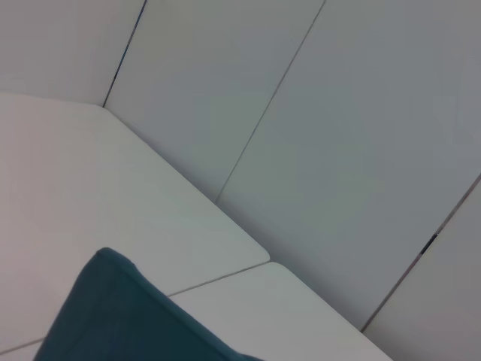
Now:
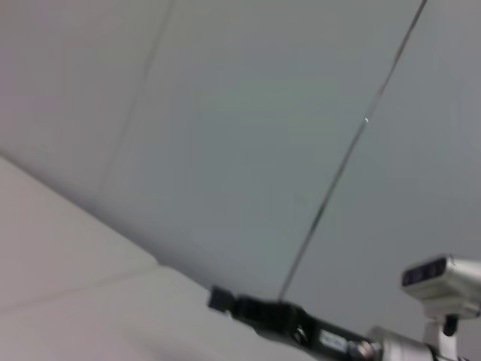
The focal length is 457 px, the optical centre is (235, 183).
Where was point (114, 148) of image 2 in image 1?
[240, 145]
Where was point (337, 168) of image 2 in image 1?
[455, 198]
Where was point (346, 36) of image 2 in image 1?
out of view
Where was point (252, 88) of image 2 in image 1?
[378, 107]
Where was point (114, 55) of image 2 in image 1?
[249, 59]
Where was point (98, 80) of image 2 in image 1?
[233, 80]
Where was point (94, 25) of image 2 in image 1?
[234, 29]
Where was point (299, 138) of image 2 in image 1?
[420, 163]
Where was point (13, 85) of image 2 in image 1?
[157, 75]
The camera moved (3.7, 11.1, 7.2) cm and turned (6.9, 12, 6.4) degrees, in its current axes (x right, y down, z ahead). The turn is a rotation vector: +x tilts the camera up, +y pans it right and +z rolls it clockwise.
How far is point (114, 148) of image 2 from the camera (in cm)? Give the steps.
Same point in image 1: (240, 145)
Lens distortion: small
Without the rotation = (240, 145) rotated by (-6.9, -12, -6.4) degrees = (142, 205)
Shift in y = 205 - 148 = 57 px
Pixels from centre = 205 - 183 = 22 px
Depth = (focal length * move down - pixels from centre * move ahead) / shift = (457 * 11.1 - 22 * 7.2) / 57 = (5072.7 - 158.4) / 57 = 4914.3 / 57 = 86.2 cm
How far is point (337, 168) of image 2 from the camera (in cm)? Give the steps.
Same point in image 1: (455, 198)
Lens distortion: small
Without the rotation = (455, 198) rotated by (-6.9, -12, -6.4) degrees = (351, 232)
Shift in y = 232 - 168 = 64 px
Pixels from centre = 232 - 183 = 49 px
Depth = (focal length * move down - pixels from centre * move ahead) / shift = (457 * 11.1 - 49 * 7.2) / 64 = (5072.7 - 352.8) / 64 = 4719.9 / 64 = 73.7 cm
